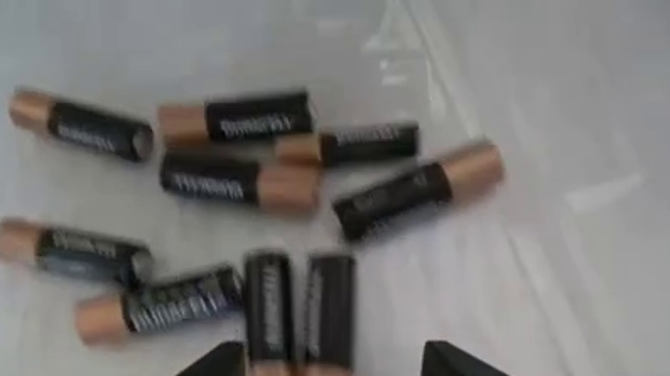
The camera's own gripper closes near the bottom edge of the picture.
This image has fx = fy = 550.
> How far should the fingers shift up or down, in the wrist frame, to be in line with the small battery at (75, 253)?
Up 2 mm
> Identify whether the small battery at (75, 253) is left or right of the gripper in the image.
Left
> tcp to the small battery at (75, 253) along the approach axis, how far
59 mm
